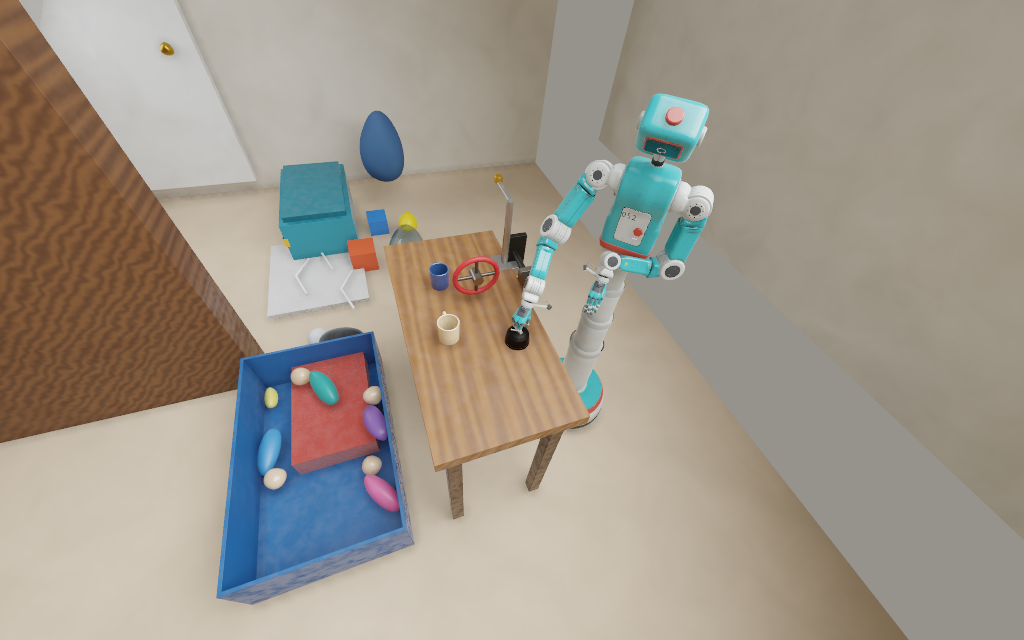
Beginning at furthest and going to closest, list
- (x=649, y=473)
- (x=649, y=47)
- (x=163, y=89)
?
(x=649, y=47) > (x=163, y=89) > (x=649, y=473)

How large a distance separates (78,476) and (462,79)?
11.269ft

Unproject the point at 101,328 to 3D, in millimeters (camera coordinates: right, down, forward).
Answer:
(-1640, 34, 1508)

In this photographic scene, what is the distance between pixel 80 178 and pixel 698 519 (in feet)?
8.761

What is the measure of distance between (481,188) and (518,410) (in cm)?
282.4

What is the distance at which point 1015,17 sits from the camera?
1579 mm

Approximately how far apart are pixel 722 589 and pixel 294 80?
4011 millimetres

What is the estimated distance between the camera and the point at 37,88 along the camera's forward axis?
0.971 meters

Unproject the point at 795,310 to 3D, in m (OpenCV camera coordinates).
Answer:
(2.027, -0.068, 2.699)

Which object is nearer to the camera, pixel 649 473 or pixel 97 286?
pixel 97 286

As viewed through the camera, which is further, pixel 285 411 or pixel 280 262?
pixel 280 262

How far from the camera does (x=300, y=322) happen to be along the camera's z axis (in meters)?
2.351

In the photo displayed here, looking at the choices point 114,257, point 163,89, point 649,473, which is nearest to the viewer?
point 114,257

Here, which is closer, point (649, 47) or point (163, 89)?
point (163, 89)

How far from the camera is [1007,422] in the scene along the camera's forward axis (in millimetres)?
1841

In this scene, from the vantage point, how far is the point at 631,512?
179.5 cm

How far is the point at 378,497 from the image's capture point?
1.657 m

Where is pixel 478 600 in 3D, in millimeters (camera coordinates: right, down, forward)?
(-135, 1134, 1526)

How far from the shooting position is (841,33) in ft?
6.986

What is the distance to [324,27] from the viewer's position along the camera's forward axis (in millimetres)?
2613

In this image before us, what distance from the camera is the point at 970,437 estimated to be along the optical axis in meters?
1.976

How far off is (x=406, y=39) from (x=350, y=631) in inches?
140.32

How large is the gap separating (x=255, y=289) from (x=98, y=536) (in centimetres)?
144.2
